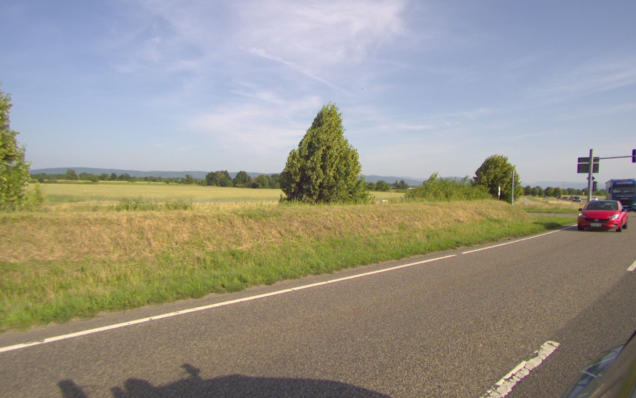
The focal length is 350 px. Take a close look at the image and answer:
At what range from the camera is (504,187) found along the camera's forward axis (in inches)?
1731

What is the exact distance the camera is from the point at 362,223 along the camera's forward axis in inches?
441

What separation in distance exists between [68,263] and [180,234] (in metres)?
2.10

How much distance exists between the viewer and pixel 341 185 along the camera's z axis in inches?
703

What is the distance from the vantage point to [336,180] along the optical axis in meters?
18.2

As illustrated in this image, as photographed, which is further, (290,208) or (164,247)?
(290,208)

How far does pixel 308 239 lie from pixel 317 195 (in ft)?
31.5

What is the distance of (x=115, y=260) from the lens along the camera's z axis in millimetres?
6175

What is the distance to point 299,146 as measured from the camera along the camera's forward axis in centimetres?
2062

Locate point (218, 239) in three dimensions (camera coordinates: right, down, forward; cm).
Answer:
(-223, 85, 778)

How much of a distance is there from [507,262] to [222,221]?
6.80 meters

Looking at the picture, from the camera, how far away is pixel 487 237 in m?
13.3

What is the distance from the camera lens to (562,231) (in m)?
16.6

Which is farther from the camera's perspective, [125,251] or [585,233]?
[585,233]

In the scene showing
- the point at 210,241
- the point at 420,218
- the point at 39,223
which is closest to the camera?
the point at 39,223

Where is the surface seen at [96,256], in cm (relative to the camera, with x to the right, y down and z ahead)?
(-390, 97, 611)

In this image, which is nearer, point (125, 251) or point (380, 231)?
point (125, 251)

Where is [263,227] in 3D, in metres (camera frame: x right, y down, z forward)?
(-1.36, 0.68, 8.80)

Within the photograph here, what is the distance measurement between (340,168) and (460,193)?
935 cm

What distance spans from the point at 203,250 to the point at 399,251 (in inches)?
195

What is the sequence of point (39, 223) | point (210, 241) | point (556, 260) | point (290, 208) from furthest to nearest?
point (290, 208)
point (556, 260)
point (210, 241)
point (39, 223)

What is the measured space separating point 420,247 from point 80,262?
8.05 meters

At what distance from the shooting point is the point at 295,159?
18832 millimetres
